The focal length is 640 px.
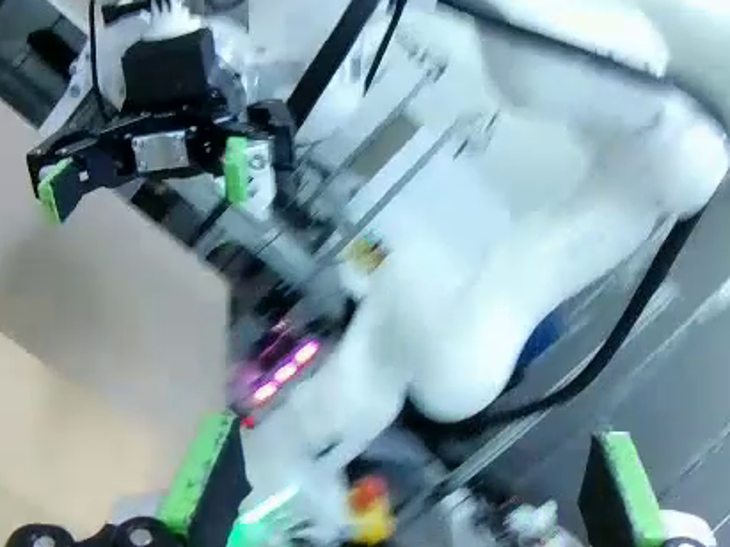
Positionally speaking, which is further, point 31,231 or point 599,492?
point 31,231

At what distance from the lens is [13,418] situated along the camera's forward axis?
0.299m

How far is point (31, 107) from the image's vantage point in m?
2.504

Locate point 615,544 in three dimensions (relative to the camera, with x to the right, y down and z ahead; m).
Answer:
(0.050, 0.054, 0.115)

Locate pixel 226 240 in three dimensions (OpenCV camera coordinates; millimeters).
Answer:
(-365, -87, 1674)

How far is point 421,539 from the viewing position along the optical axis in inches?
41.02

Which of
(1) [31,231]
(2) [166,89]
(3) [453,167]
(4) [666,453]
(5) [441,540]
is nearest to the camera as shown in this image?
(2) [166,89]

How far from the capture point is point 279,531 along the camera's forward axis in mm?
741

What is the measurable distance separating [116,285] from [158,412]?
0.176 metres

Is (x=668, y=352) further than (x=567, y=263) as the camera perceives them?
Yes

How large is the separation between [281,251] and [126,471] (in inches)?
55.29

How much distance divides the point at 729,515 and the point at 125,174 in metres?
2.895

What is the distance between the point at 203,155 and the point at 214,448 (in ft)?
0.827

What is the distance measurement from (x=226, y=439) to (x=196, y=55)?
0.932 ft

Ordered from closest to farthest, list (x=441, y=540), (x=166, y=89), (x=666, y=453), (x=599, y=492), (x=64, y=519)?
(x=599, y=492), (x=64, y=519), (x=166, y=89), (x=441, y=540), (x=666, y=453)

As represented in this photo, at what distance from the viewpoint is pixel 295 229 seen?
1.872 metres

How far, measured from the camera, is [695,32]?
9.517 feet

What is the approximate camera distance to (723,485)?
246.0 centimetres

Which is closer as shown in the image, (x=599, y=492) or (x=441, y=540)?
(x=599, y=492)

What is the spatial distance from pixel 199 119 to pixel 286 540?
1.882 ft

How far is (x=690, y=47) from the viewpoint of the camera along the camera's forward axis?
3041 mm

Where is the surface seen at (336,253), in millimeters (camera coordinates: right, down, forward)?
(-82, -59, 1871)

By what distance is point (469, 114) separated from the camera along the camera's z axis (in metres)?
3.475
